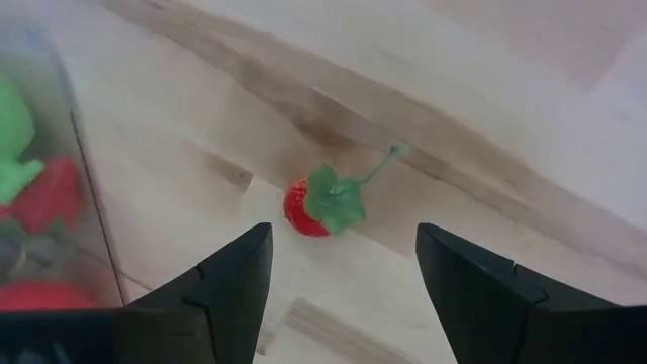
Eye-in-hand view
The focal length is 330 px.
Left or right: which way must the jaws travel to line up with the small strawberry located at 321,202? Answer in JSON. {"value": "left"}
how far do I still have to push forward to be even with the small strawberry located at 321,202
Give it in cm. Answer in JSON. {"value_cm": 2.8}
